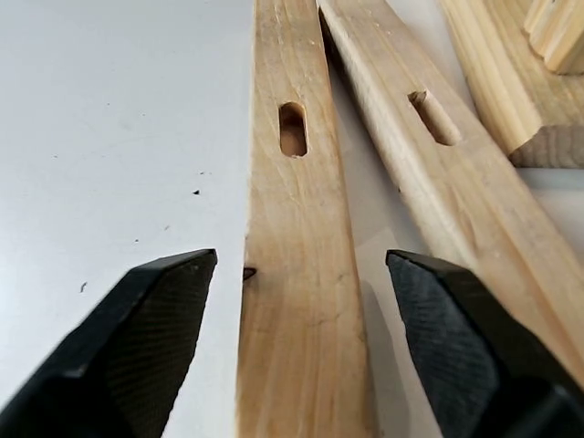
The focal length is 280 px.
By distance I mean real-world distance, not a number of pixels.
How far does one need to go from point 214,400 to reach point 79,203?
0.10m

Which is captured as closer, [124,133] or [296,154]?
[296,154]

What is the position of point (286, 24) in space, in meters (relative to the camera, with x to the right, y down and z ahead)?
(-0.007, -0.116, 0.149)

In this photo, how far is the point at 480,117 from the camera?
141mm

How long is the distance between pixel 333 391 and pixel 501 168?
0.10 m

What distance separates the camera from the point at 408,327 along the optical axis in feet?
0.28

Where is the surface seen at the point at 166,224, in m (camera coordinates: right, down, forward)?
(-0.056, -0.006, 0.118)

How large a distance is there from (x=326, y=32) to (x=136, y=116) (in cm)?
11.4

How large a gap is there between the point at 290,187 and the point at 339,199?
1.9 cm

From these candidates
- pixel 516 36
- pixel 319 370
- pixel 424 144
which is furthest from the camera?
pixel 516 36

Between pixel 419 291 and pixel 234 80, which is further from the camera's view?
pixel 234 80

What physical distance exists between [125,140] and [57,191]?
0.124 ft

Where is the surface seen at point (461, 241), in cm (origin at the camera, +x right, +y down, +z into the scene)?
(5.3, 0.1, 9.0)

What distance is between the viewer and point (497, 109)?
128 mm

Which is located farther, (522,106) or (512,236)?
(522,106)

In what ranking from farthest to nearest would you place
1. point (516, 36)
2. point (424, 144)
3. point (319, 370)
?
point (516, 36), point (424, 144), point (319, 370)

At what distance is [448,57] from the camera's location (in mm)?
168

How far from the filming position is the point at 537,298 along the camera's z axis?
0.248 ft

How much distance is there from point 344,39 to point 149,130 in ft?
0.36

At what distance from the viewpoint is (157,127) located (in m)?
0.14

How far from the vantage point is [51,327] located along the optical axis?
97 millimetres

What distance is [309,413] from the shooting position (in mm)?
71

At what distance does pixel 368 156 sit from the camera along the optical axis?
13.4 centimetres
